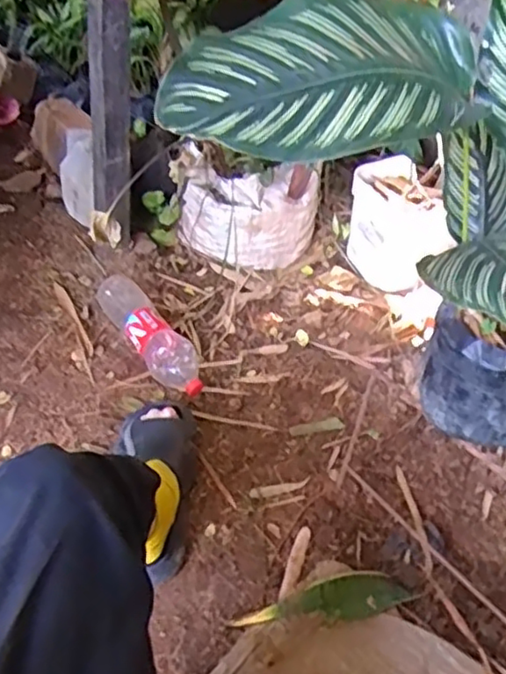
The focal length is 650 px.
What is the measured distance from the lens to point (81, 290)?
1.405 metres

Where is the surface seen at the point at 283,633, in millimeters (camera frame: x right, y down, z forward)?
(39, 388, 876)

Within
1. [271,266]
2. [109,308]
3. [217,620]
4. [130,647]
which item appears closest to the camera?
[130,647]

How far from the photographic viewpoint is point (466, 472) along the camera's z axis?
1.129 meters

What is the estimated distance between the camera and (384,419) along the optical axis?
121.3 cm

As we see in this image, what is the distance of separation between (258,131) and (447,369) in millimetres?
378

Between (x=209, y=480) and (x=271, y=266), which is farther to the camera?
(x=271, y=266)

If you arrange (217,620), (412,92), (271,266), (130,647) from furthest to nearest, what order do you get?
1. (271,266)
2. (217,620)
3. (412,92)
4. (130,647)

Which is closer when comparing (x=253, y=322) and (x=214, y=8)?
(x=253, y=322)

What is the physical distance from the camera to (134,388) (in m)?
1.211

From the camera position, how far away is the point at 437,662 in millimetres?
859

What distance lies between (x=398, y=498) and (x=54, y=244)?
3.050 ft

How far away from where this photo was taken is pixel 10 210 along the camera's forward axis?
156.4cm

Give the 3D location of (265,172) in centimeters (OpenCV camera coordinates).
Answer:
(2.7, -35.2, 139.1)

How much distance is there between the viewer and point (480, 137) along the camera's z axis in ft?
2.274

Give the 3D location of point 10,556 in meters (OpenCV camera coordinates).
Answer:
(-0.163, 0.148, 0.443)

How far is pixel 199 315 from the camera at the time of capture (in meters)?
1.385

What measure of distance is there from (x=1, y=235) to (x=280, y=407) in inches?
30.92

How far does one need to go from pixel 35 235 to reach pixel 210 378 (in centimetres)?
57.8

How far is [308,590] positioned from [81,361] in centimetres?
59.8

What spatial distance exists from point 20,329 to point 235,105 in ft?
2.917

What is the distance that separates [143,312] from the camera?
1251mm

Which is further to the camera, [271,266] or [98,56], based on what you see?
[271,266]
